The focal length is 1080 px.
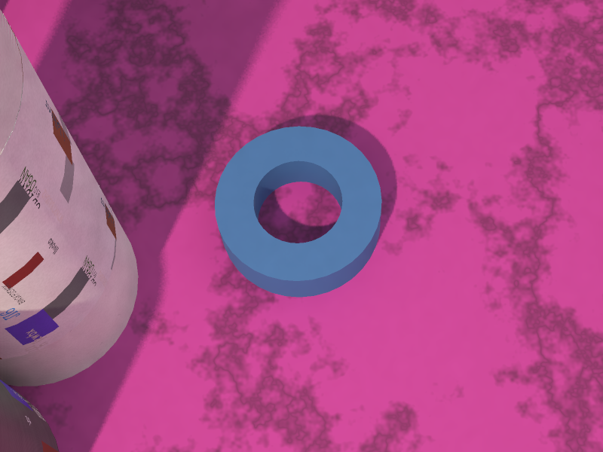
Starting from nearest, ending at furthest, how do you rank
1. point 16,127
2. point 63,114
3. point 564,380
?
point 16,127 < point 564,380 < point 63,114

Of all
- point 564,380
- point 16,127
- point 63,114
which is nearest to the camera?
point 16,127

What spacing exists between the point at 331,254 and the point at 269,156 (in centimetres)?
4.4

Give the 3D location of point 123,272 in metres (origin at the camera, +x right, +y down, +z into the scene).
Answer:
(-0.062, 0.016, 0.375)

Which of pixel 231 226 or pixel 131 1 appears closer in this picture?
pixel 231 226

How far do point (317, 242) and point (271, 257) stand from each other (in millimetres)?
17

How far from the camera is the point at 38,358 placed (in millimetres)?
360

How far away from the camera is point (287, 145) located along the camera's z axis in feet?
1.30

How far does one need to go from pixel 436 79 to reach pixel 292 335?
118 mm

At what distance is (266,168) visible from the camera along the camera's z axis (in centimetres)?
39.4

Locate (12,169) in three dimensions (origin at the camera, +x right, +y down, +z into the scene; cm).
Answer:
(-7.0, -1.4, 26.4)

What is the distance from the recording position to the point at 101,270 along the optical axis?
0.35m

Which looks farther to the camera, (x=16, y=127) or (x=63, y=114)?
(x=63, y=114)

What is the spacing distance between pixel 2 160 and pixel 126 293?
0.436 feet

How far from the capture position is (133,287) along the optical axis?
39.2cm

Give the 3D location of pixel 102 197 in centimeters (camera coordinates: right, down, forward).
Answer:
(-6.5, -0.9, 35.1)

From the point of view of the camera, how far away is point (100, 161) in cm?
41.9

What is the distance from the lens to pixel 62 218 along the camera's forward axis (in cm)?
30.4

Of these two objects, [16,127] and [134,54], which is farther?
[134,54]

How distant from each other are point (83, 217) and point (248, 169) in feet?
0.29

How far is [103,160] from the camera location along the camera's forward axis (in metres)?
0.42

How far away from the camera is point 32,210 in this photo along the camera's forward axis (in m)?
0.28
